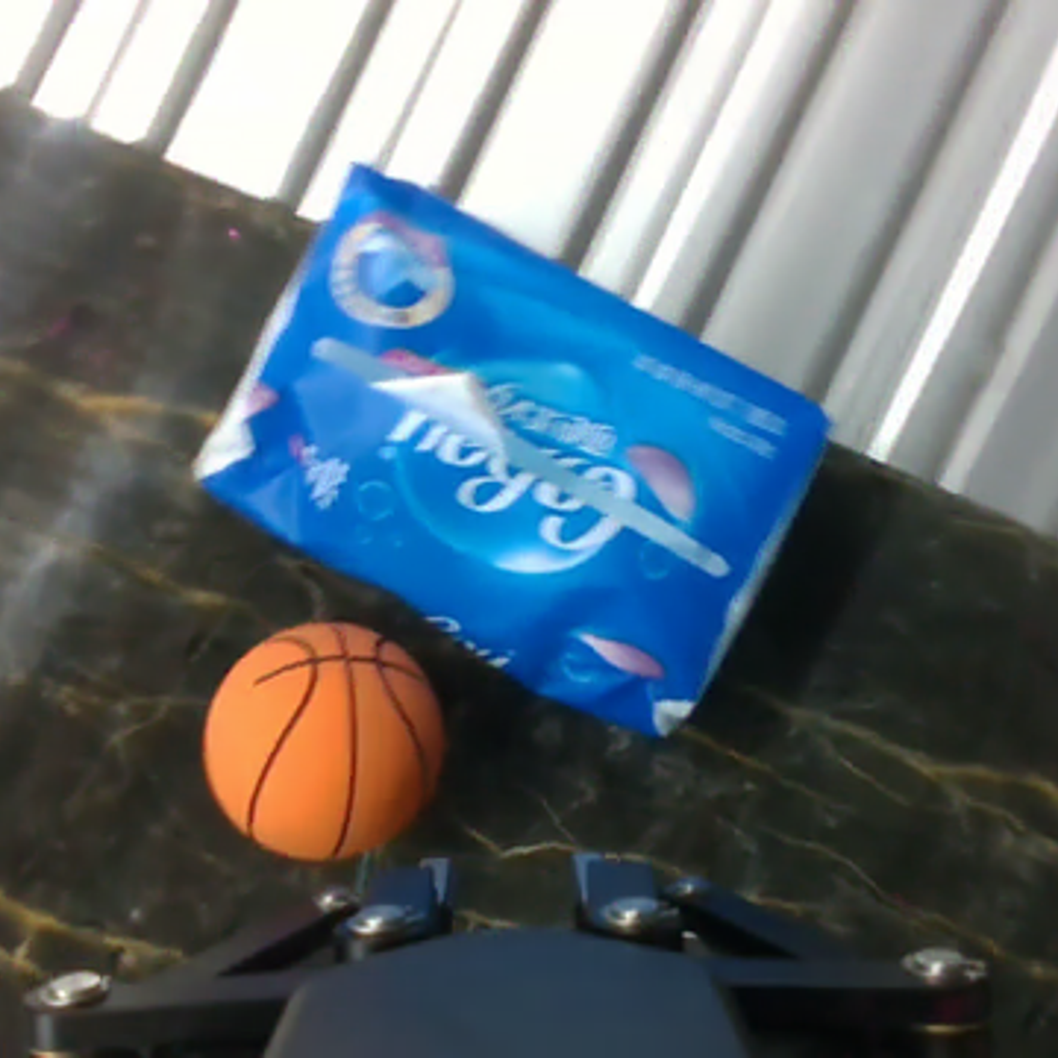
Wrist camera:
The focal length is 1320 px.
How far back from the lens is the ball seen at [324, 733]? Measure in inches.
About 12.6 in
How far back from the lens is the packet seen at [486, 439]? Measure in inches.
About 12.8 in
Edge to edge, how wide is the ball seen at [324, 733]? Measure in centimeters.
About 5.9 cm
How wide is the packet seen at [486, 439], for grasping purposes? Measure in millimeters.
About 94 mm
